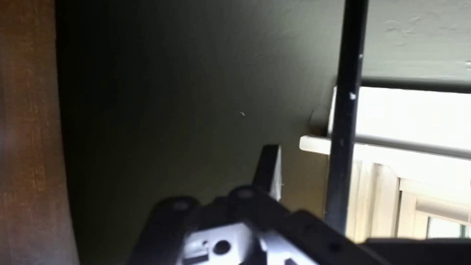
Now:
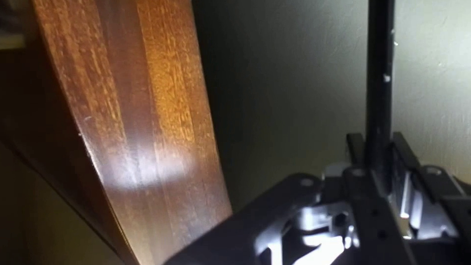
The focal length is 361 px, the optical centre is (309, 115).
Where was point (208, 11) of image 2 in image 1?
[92, 57]
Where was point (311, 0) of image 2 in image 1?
[183, 67]
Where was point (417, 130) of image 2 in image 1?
hidden
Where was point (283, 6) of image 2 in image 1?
[160, 67]
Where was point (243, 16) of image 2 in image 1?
[124, 68]
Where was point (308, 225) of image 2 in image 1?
moved
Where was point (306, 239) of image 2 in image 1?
moved
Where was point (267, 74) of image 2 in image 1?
[142, 122]
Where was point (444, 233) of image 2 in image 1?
on the gripper
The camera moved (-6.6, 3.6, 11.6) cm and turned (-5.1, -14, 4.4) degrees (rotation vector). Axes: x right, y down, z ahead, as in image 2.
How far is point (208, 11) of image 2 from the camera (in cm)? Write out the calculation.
In image 1: (92, 57)
Lens distortion: small
Corrected for the turn = (92, 57) rotated by (5.1, 14, -4.4) degrees = (192, 44)
Parallax in y = 44 - 11 = 33 px
Pixels from centre = 44 - 115 = -71 px
Depth = (focal length * move down - pixels from centre * move ahead) / parallax = (361 * 3.6 - (-71) * 11.6) / 33 = (1299.6 - (-823.6)) / 33 = 2123.2 / 33 = 64.3 cm
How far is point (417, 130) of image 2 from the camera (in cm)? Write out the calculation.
In image 1: hidden, so can't triangulate
Depth by eye: about 41.5 cm
